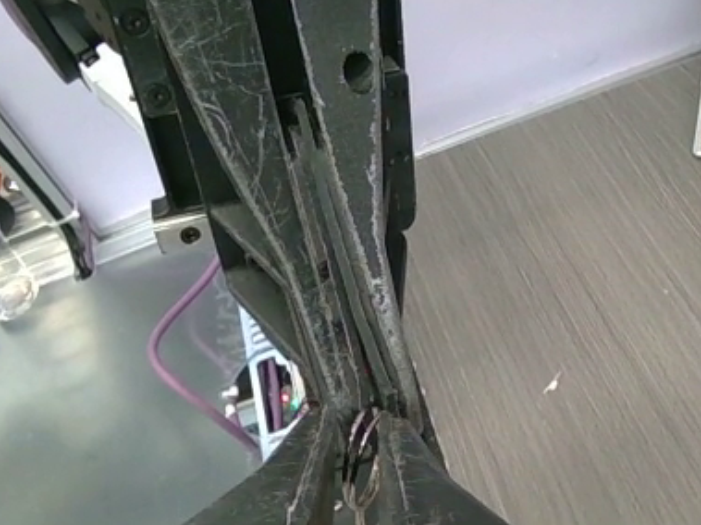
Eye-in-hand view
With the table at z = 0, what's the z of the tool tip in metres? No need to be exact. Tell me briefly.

The drop is 0.37 m.

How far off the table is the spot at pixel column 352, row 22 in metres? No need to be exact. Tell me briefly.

It's 0.41 m up.

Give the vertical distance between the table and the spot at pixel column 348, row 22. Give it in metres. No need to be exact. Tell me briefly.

It's 0.41 m up.

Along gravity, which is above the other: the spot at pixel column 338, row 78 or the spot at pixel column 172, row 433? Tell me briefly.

The spot at pixel column 338, row 78 is higher.

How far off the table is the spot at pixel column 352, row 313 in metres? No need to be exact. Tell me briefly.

It's 0.38 m up.

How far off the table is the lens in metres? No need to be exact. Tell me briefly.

It's 0.49 m up.

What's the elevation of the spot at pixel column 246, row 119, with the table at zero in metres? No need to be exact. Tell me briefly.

It's 0.41 m up.

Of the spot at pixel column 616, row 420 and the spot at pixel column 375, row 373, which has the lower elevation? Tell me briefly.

The spot at pixel column 616, row 420 is lower.

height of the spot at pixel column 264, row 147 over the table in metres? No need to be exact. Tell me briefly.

It's 0.40 m up.

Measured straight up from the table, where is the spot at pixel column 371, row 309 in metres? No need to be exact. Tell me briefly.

Its height is 0.38 m.

